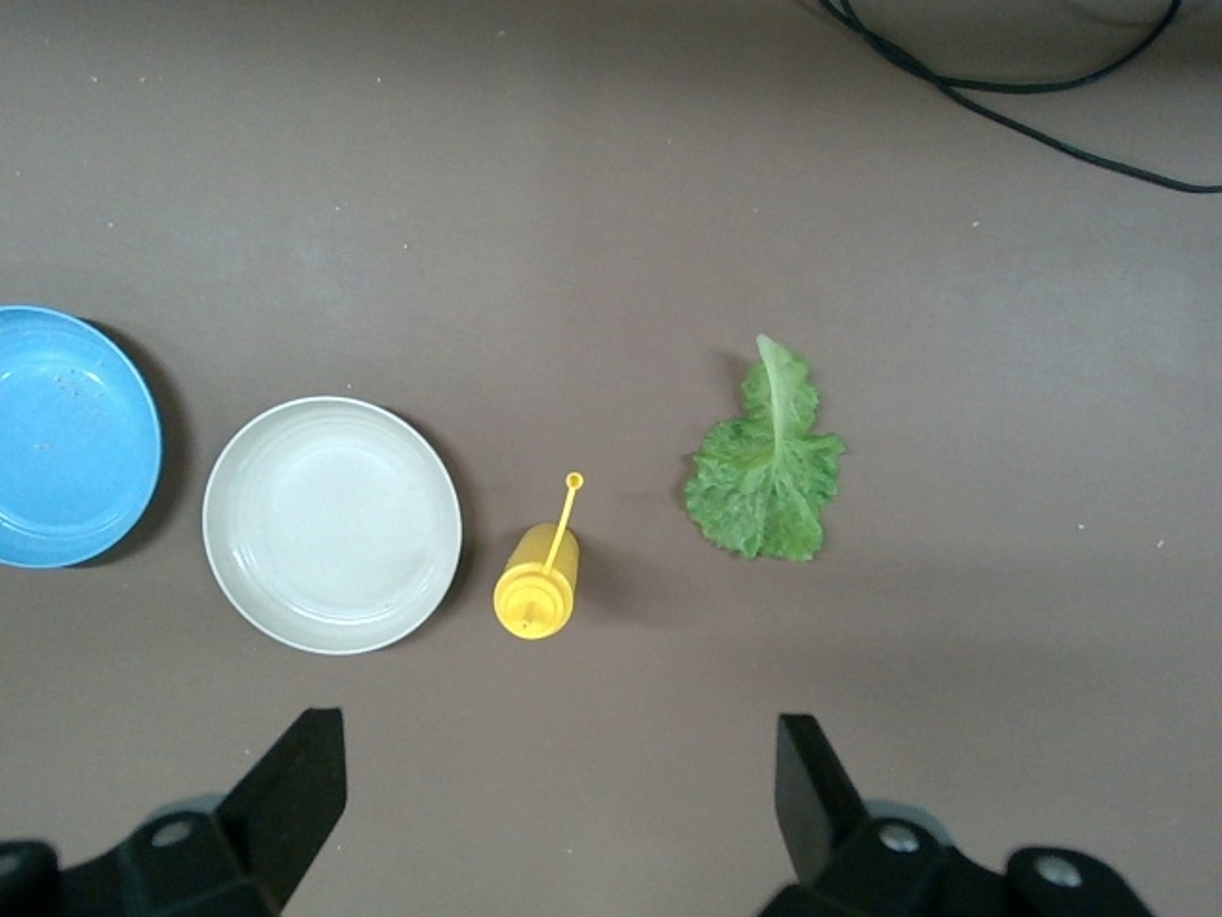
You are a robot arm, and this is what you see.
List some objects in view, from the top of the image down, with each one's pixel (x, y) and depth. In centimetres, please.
blue plate: [81, 438]; 56.7 cm
green lettuce leaf: [760, 486]; 55.7 cm
white plate: [331, 524]; 57.9 cm
yellow toy cup: [533, 597]; 43.2 cm

